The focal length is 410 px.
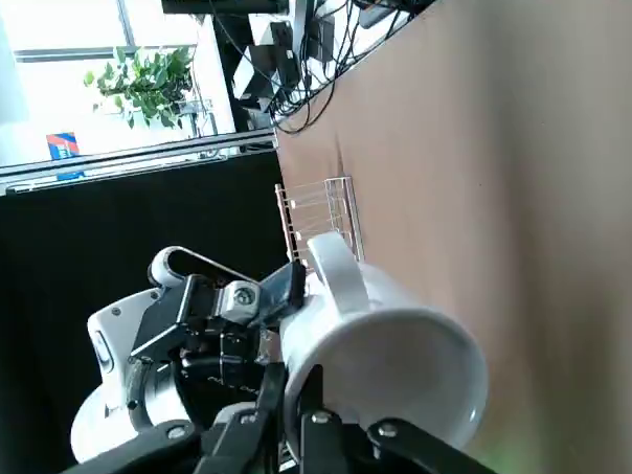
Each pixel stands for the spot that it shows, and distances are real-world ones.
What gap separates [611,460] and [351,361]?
572 mm

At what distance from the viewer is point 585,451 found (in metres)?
0.563

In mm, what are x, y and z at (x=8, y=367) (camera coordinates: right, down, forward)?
(-924, 394, 1215)

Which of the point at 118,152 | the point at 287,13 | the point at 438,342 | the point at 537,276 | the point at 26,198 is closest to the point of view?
the point at 438,342

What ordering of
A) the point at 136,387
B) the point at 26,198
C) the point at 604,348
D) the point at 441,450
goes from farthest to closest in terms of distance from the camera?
the point at 26,198 → the point at 604,348 → the point at 136,387 → the point at 441,450

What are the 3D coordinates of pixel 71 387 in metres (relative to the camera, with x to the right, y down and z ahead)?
(-0.780, 0.482, 1.285)

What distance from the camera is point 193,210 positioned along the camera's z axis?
1.400m

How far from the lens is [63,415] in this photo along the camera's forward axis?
127.8 cm

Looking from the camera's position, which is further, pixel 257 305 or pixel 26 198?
pixel 26 198

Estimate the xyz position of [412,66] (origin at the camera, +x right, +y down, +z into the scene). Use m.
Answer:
(0.172, -0.303, 0.718)

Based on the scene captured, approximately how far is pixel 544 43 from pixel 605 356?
0.399 meters

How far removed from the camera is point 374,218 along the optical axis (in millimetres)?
961

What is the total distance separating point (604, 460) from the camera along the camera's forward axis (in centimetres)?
54.0

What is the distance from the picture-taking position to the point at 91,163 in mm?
1344

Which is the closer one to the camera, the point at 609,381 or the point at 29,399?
the point at 609,381

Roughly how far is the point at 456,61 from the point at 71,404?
1.446m

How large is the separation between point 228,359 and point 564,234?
47.8cm

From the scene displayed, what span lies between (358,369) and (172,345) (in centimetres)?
12.0

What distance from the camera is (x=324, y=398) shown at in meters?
0.180

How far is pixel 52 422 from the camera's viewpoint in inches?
49.85

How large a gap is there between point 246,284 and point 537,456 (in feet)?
2.177

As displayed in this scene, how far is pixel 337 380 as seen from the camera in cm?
17.9
